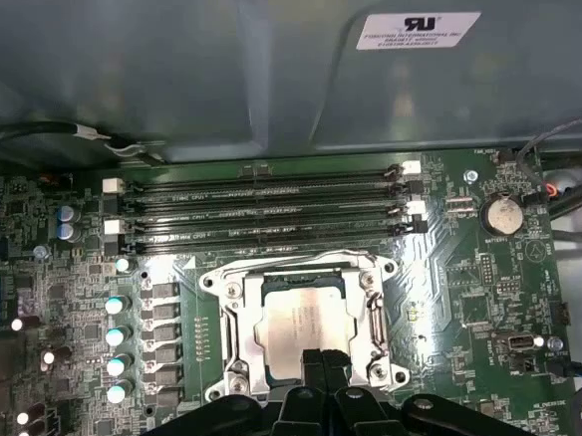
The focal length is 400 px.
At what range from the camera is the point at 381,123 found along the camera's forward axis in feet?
0.588

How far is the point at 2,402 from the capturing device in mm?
184

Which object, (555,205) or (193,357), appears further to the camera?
(555,205)

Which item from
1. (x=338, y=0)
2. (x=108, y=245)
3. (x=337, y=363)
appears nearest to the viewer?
(x=338, y=0)

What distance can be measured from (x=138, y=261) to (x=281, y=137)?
0.314 ft

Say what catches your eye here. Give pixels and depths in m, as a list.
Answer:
- coin battery (501, 213): 0.210 m
- grey cpu cover (249, 314): 0.196 m

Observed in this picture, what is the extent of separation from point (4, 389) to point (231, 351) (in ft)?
0.350

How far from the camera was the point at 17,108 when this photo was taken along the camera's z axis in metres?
0.140

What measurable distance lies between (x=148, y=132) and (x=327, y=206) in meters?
0.094

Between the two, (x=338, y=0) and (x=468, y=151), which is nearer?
(x=338, y=0)

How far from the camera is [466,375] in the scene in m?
0.205

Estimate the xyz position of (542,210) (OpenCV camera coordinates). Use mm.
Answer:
(142, -4, 218)

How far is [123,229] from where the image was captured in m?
0.187

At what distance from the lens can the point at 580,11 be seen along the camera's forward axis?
4.03 inches

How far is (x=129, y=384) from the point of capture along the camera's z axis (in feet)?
0.634

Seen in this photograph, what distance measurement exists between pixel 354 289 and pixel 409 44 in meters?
0.122

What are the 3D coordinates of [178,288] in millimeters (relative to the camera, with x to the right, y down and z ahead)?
(-57, 36, 201)

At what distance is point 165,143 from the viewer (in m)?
0.192
